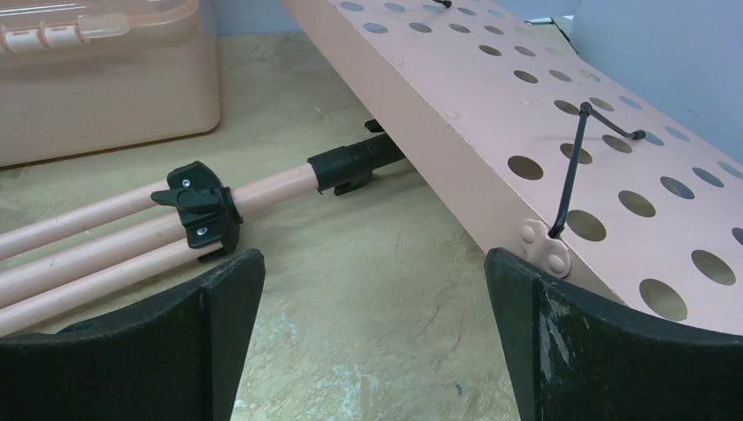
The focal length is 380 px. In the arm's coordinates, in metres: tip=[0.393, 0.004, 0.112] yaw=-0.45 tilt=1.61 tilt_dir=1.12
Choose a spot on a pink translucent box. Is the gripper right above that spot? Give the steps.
Pink translucent box: at (109, 83)
Spot straight below the gripper: (379, 351)
Offset right in the image ≈ -0.184 m
Offset up in the image ≈ 0.153 m
Image right, in the arm's axes = (cos(yaw), sin(yaw)) = (cos(-0.45), sin(-0.45)) = (0.900, -0.435)
Image up, in the arm's axes = (-sin(yaw), cos(yaw)) = (0.435, 0.900)
Move = offset right * image right + offset up * image up = -0.184 * (0.900, -0.435) + 0.153 * (0.435, 0.900) = (-0.099, 0.218) m
Goal = tip + move = (0.393, 0.004) + (-0.099, 0.218) = (0.294, 0.222) m
Length of the move = sqrt((-0.099)^2 + 0.218^2) = 0.239 m
Lined up (within 0.02 m)? 0.239 >= 0.02, so no
